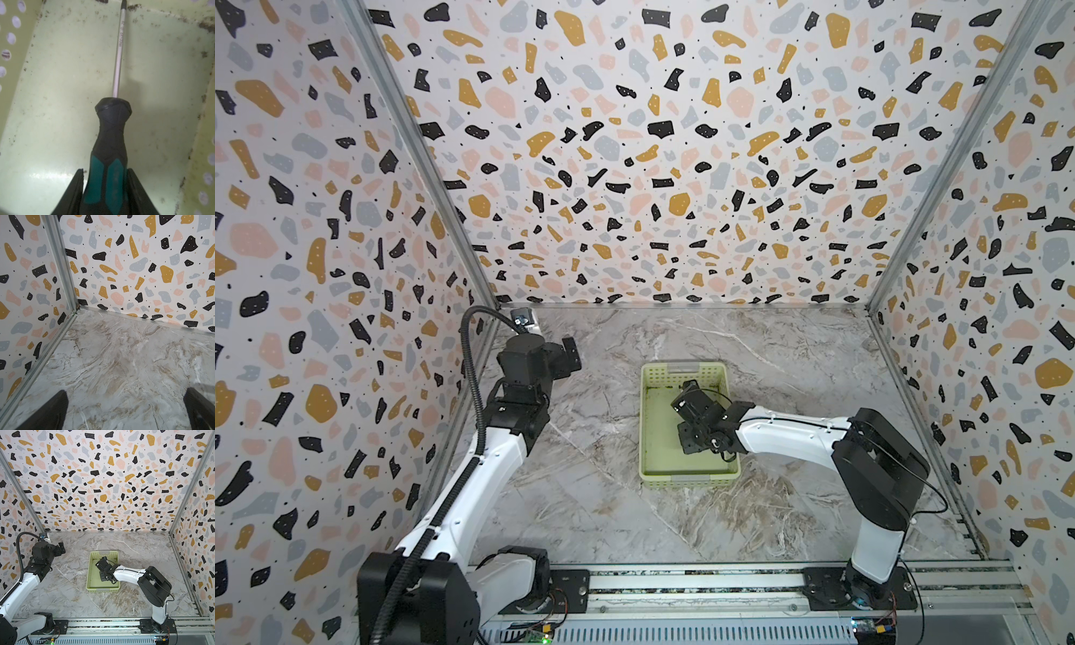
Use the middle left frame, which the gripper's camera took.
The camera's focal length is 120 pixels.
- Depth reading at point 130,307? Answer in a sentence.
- From the lens, point 130,307 is about 51.3 centimetres away.
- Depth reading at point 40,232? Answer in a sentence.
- From the lens, point 40,232 is about 37.6 centimetres away.
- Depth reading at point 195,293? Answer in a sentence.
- From the lens, point 195,293 is about 39.0 centimetres away.
